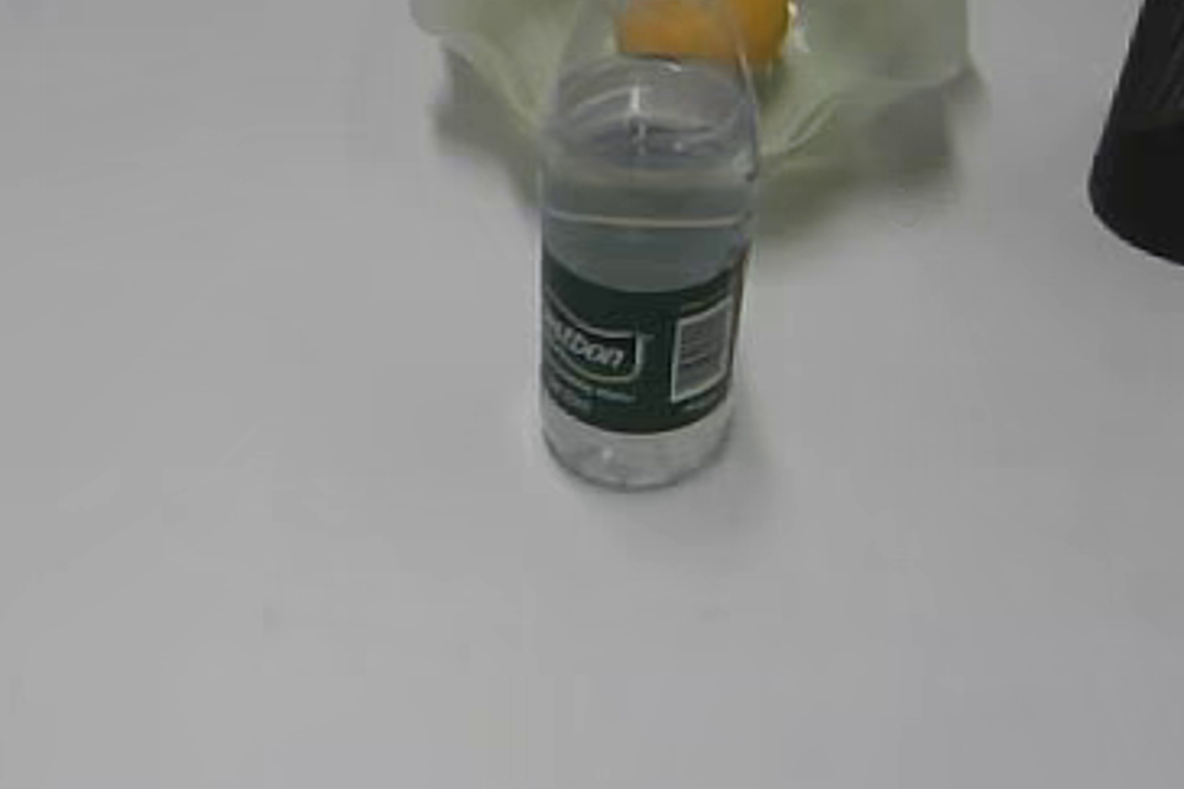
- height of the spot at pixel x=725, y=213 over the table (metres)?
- ~0.095 meters.
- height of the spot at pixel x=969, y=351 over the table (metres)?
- ~0.000 meters.
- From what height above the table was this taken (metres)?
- ~0.346 meters.
